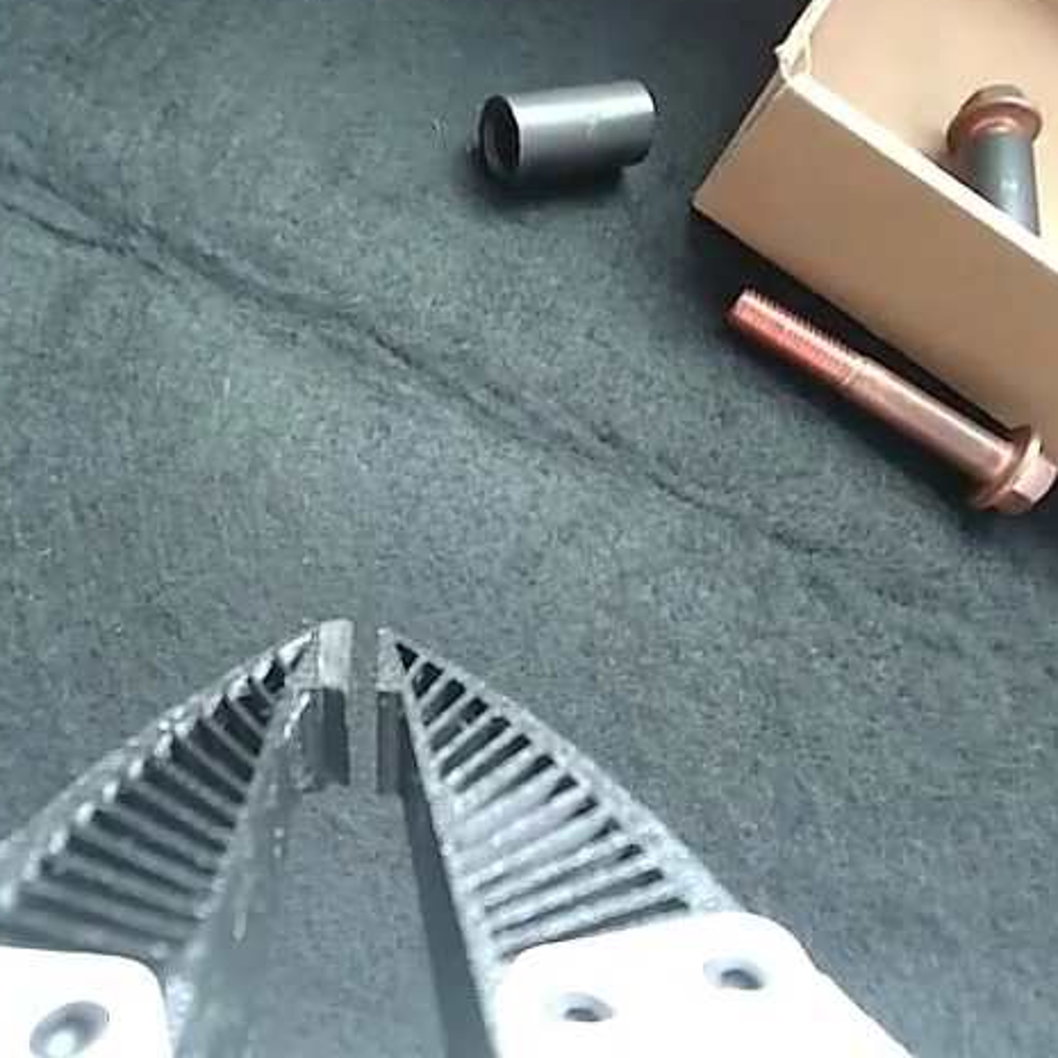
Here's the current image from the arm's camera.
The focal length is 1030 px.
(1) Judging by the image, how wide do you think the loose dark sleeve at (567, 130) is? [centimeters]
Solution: 1.9 cm.
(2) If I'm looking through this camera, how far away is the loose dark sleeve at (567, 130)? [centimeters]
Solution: 22.2 cm.
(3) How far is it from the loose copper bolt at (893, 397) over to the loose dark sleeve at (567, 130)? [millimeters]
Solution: 92 mm.
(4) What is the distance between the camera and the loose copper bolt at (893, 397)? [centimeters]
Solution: 22.7 cm.
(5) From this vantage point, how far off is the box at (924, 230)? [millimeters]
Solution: 211 mm.
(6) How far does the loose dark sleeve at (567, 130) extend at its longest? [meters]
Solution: 0.039 m.
